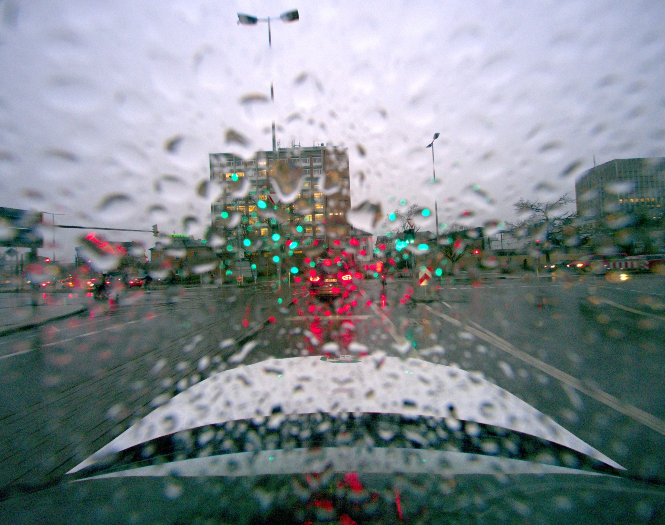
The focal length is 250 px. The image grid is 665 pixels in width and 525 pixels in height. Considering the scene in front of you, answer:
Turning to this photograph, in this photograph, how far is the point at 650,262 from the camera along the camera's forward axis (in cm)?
1927

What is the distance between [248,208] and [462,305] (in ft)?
30.7

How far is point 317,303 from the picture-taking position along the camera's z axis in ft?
31.5

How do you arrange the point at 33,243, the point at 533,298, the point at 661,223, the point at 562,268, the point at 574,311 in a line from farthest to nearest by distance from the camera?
the point at 661,223 > the point at 562,268 > the point at 33,243 > the point at 533,298 > the point at 574,311

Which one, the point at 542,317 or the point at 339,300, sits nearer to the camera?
the point at 542,317

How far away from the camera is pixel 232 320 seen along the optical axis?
660 centimetres

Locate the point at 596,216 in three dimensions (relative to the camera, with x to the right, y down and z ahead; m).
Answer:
(21.27, -3.62, 20.45)

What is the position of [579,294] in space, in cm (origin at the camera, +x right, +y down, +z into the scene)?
(960, 132, 983)

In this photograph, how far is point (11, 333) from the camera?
755cm

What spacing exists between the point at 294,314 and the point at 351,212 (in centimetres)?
6936

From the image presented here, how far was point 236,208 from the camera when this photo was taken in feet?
32.9

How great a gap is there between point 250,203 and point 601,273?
2593cm

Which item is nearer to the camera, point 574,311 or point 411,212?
point 574,311

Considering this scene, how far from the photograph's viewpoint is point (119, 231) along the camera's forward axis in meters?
20.4

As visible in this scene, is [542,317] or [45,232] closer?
[542,317]

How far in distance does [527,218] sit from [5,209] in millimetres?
62007

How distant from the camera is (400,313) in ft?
33.6

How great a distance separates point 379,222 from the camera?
13.7m

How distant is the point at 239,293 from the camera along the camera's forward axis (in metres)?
26.5

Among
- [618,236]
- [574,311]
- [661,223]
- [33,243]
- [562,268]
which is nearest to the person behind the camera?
[574,311]

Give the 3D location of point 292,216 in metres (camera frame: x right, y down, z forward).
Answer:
(-1.94, -1.89, 10.69)

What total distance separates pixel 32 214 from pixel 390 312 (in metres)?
22.8

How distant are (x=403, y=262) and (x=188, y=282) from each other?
48.3 m
